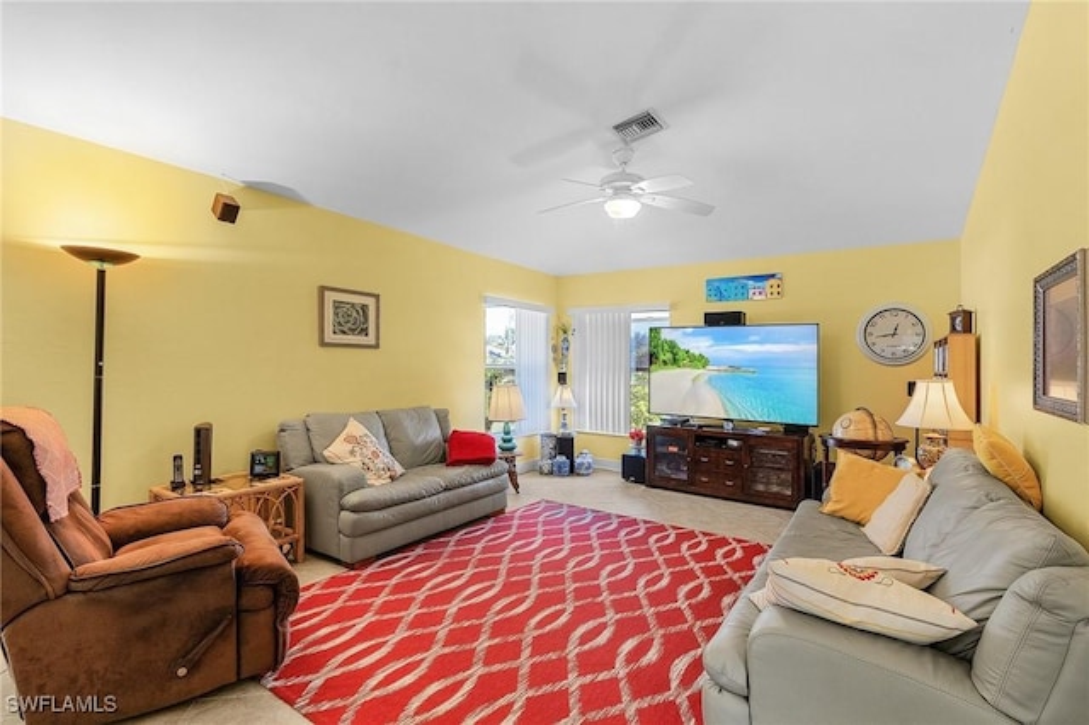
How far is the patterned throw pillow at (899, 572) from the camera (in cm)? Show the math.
Endpoints: (845, 559), (935, 582)
Physical span ~ 29.8 cm
Span in the image = sqrt((935 - 845)**2 + (582 - 559)**2) = 93 px
Focal length ~ 500 px
Distance from the camera = focal length * physical span / span in the image = 500 * 29.8 / 93 = 160.2 cm
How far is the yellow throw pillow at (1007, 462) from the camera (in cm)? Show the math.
Endpoints: (972, 432), (1042, 495)
Physical span ~ 38.3 cm
Span in the image = sqrt((1042 - 972)**2 + (495 - 432)**2) = 94 px
Distance from the camera = focal length * physical span / span in the image = 500 * 38.3 / 94 = 203.7 cm
